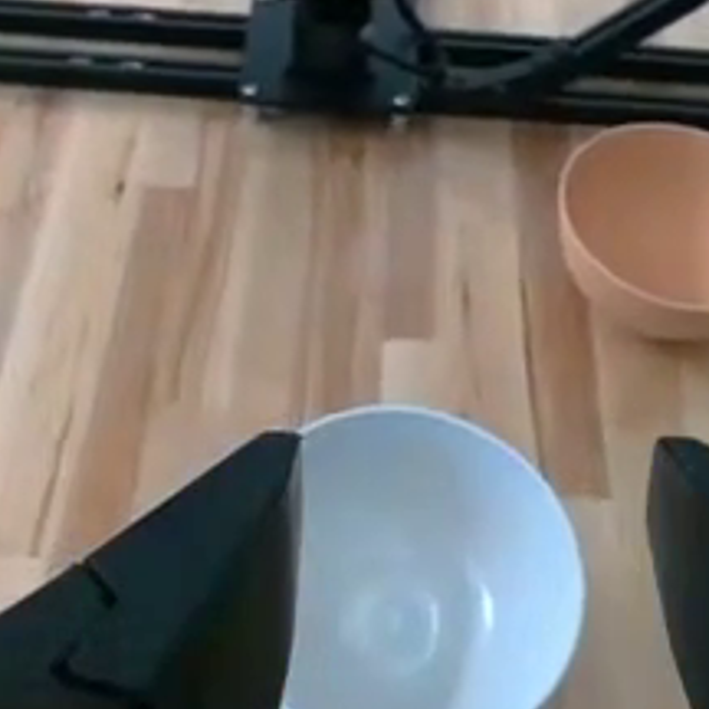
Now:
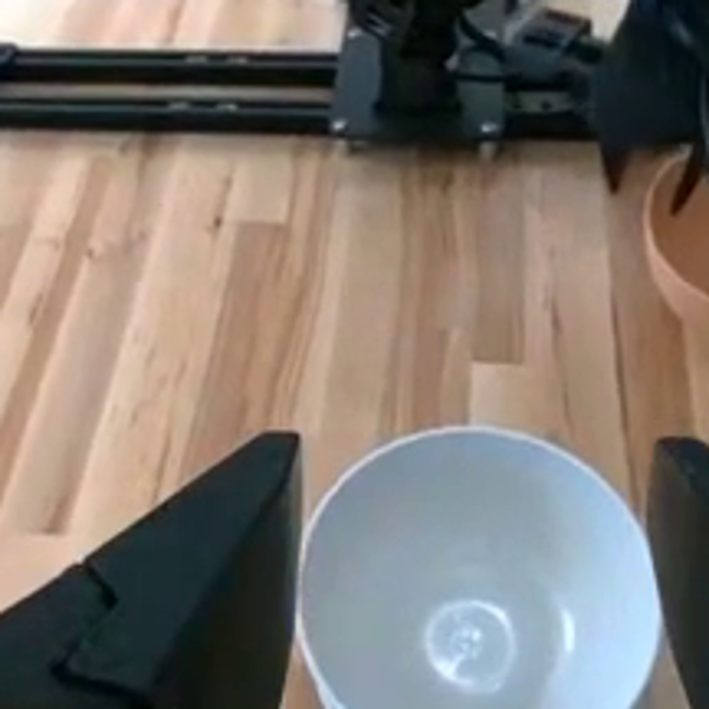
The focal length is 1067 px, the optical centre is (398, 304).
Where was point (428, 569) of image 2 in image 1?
[348, 547]
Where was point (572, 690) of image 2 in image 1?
[493, 669]
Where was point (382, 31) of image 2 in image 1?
out of view
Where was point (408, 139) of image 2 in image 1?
[319, 108]
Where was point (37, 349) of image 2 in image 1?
out of view
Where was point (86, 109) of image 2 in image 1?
out of view
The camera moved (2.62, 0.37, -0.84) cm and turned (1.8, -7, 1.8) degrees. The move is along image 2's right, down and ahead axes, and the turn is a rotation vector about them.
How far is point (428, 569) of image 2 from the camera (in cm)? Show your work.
Match in image 1: (348, 547)
Lens distortion: small
Without the rotation = (348, 547) rotated by (-1.8, 7, -1.8) degrees = (487, 583)
Shift in x = 487 − 428 = 59 px
Pixels from centre = 487 − 398 = 89 px
Depth = (focal length × move right − pixels from centre × move ahead) ÷ shift = (1067 × 2.62 − 89 × (-0.84)) ÷ 59 = (2795.54 − (-74.76)) ÷ 59 = 2870.3 ÷ 59 = 48.6 cm
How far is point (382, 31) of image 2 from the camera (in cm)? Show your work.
Match in image 1: out of view, so can't triangulate
Depth by eye ≈ 74.2 cm
